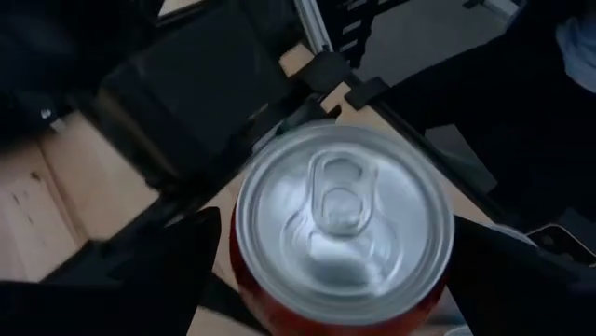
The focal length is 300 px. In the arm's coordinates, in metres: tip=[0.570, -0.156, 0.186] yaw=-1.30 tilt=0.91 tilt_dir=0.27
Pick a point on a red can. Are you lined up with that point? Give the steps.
Red can: pixel (342, 231)
Where the gripper would land if lowered straight down: (328, 223)
Offset right in the picture ~ 0.001 m
Offset up in the picture ~ -0.014 m
Picture right, in the arm's axes = (cos(yaw), sin(yaw)) = (cos(-1.30), sin(-1.30)) = (0.267, -0.964)
Picture up, in the arm's axes = (-sin(yaw), cos(yaw)) = (0.964, 0.267)
Move = offset right * picture right + offset up * picture up = 0.001 * (0.267, -0.964) + (-0.014) * (0.964, 0.267) = (-0.013, -0.005) m
Goal = tip + move = (0.570, -0.156) + (-0.013, -0.005) = (0.557, -0.161) m
Length of the move = sqrt((-0.013)**2 + (-0.005)**2) = 0.014 m
Lined up (within 0.02 m)? 0.014 < 0.02, so yes
